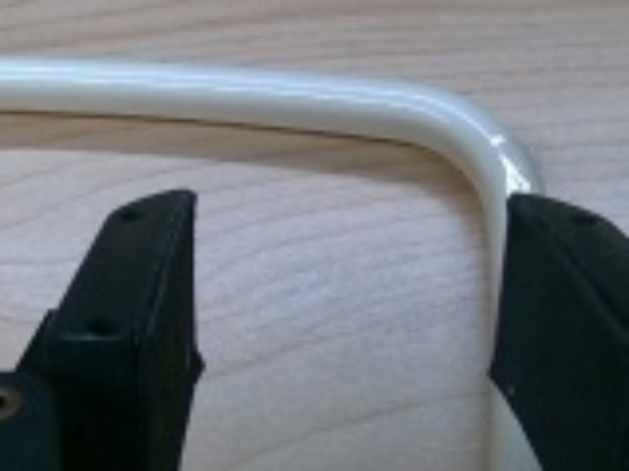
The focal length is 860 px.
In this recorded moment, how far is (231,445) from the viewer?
154 millimetres

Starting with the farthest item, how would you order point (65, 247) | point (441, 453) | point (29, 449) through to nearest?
point (65, 247)
point (441, 453)
point (29, 449)

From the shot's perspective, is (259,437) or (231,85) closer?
(259,437)

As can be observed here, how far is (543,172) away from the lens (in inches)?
6.68

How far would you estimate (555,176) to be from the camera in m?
0.169

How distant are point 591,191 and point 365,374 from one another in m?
0.056

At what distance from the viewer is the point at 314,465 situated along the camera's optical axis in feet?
0.496

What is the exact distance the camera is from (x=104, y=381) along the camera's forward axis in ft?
0.237

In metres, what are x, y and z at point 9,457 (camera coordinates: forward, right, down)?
(0.062, -0.022, 0.016)

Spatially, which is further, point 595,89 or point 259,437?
point 595,89

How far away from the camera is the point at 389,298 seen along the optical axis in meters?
0.162

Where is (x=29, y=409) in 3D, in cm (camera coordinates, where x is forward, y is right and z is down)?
(6.7, -2.2, 1.4)

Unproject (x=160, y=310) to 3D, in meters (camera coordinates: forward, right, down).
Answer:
(0.079, -0.014, 0.007)

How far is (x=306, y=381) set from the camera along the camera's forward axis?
0.157m

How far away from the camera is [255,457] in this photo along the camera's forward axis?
153 millimetres

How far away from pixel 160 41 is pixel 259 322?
72mm

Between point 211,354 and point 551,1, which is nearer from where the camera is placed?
point 211,354

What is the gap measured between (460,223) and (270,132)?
0.044m

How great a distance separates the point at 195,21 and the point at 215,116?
0.029 metres

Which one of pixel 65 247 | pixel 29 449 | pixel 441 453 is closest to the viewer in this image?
pixel 29 449

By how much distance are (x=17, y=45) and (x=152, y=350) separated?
0.143 metres

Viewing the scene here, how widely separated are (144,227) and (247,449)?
0.072 meters

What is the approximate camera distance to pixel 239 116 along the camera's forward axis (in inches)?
7.01
